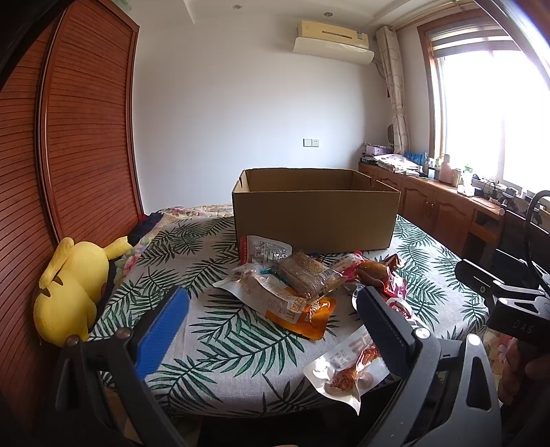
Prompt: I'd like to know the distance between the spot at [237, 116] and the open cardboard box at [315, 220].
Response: 6 feet

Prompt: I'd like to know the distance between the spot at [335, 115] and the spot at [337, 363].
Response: 8 feet

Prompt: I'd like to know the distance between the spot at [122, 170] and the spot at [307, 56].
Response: 7 feet

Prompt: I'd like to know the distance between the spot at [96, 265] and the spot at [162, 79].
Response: 7 feet

